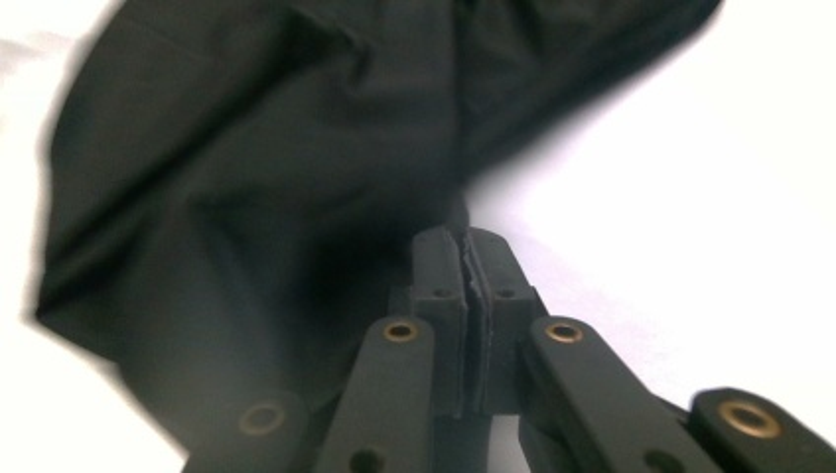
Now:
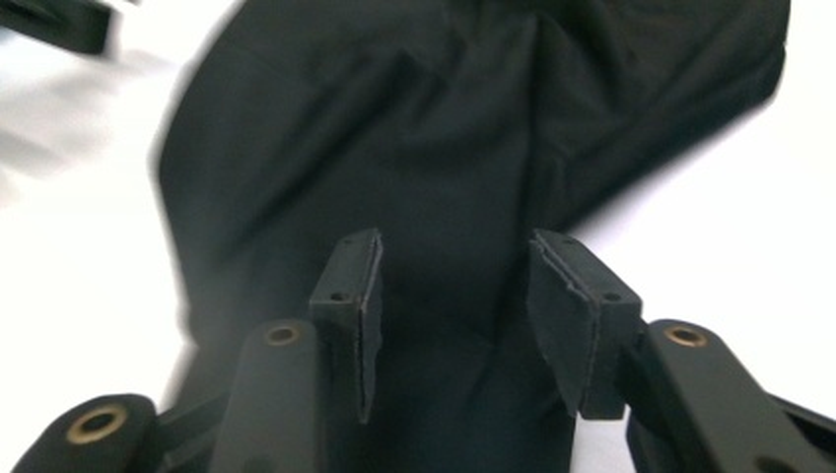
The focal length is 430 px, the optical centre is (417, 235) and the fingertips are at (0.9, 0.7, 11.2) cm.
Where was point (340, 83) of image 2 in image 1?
[242, 51]
